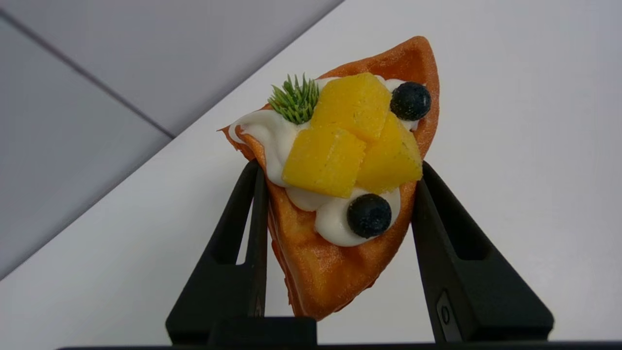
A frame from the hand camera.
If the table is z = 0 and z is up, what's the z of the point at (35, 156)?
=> Its height is 8.3 cm.
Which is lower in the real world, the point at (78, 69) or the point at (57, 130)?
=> It's the point at (57, 130).
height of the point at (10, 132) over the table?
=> It's 10.7 cm up.
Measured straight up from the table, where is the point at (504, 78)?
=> It's 0.0 cm up.
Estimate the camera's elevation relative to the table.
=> The camera is at 26.2 cm.
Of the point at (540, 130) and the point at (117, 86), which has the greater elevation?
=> It's the point at (117, 86).
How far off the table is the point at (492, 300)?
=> Its height is 18.1 cm.
